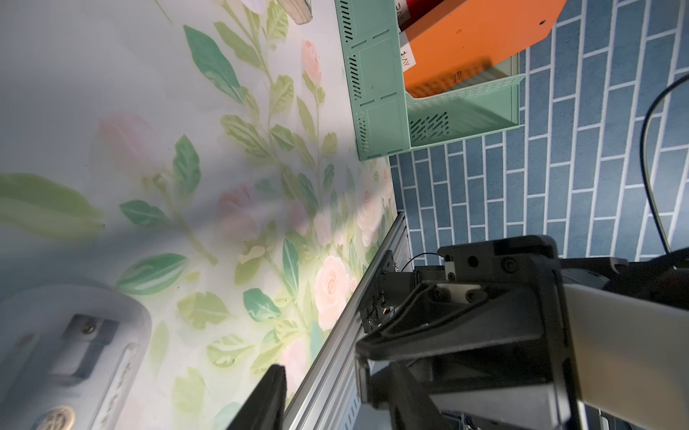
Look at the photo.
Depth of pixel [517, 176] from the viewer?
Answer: 56.3 cm.
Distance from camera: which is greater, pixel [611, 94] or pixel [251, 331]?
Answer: Pixel [611, 94].
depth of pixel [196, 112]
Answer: 16.5 cm.
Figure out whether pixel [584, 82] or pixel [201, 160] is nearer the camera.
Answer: Pixel [201, 160].
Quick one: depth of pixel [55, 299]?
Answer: 10.5 cm.
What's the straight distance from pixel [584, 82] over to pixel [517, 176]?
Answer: 18.7 cm.
